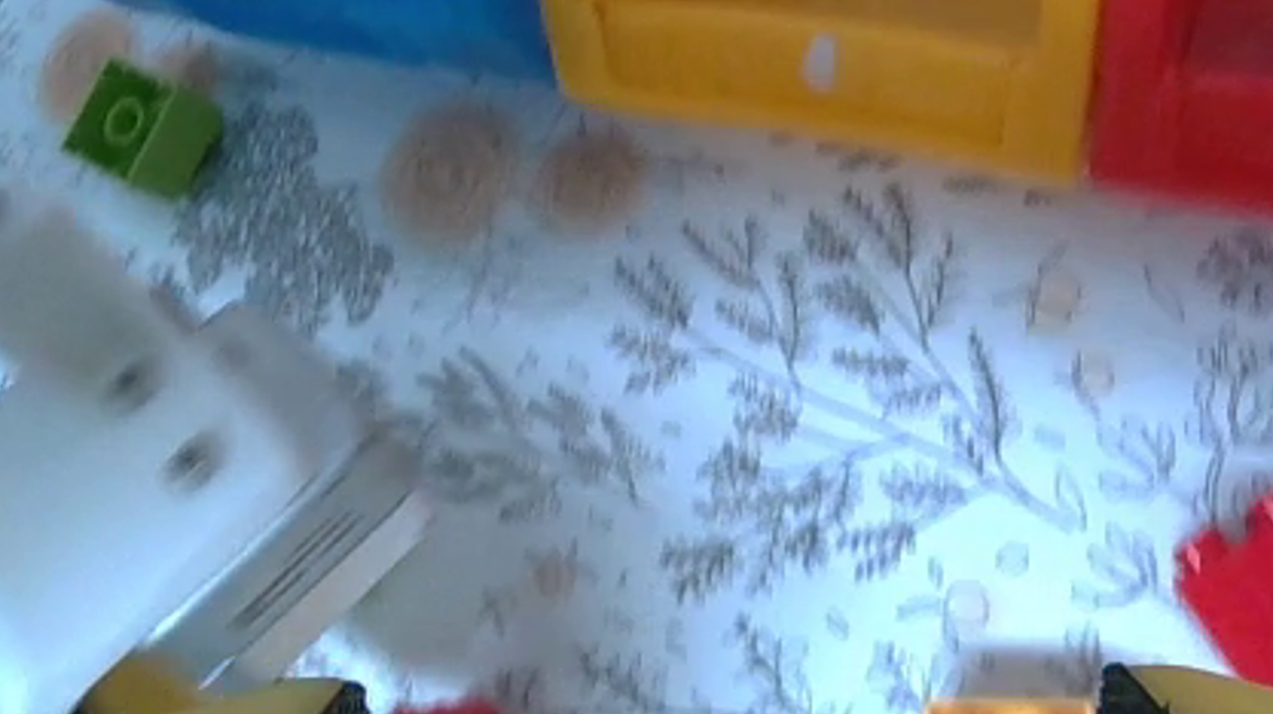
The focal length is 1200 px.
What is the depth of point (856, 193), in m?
0.279
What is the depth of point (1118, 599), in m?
0.238
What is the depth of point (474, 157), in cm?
31.9
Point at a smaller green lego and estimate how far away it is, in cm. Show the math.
Location: (145, 129)
Edge pixels: (89, 99), (202, 159)
Size in pixels = √((202 − 89)² + (159 − 99)²) = 128 px
Actual size ≈ 3.8 cm
Distance from the camera = focal length × actual size ÷ size in pixels = 1200 × 3.8 ÷ 128 = 35.6 cm
